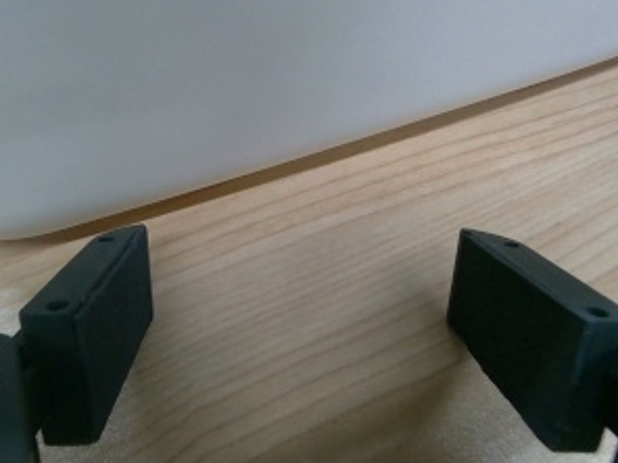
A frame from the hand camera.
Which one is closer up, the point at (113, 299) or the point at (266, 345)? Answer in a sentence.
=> The point at (113, 299) is nearer the lens.
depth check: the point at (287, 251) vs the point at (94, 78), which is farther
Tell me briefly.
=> The point at (287, 251).
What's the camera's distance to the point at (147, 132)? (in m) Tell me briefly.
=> 0.089 m from the camera.
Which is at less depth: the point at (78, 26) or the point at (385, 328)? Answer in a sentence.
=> I'd say the point at (78, 26).
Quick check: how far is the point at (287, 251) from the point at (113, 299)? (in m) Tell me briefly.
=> Somewhere around 0.049 m.
